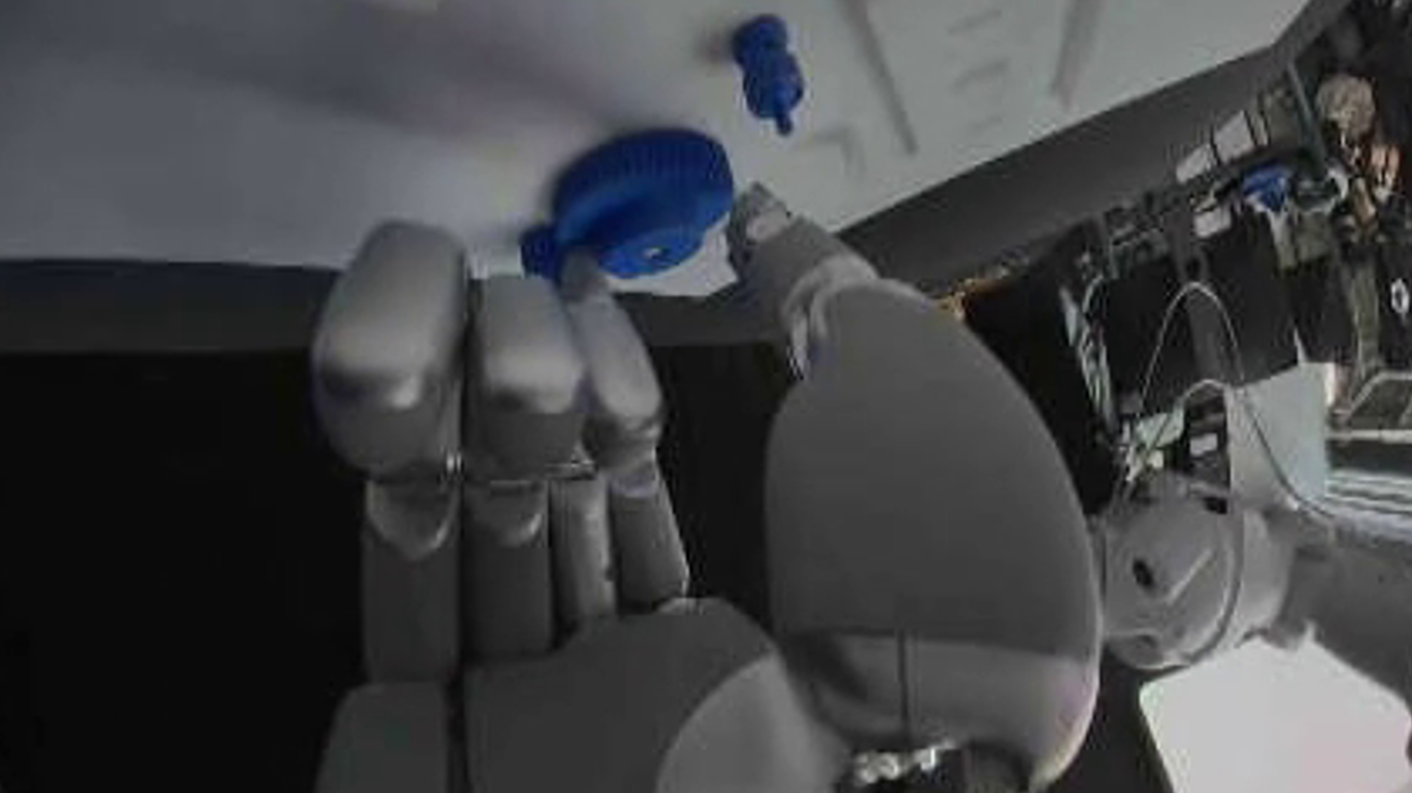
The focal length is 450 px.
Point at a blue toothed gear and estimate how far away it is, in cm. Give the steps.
Location: (640, 203)
Opposite edges: (626, 139), (626, 277)
Size in pixels = 277 − 139 = 138 px
True size ≈ 3.9 cm
Distance = focal length × true size / size in pixels = 450 × 3.9 / 138 = 12.7 cm
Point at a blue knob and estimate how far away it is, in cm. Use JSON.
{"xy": [771, 75], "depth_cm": 8.9}
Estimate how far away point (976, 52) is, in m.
0.11
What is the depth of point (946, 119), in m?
0.14
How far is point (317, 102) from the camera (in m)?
0.07
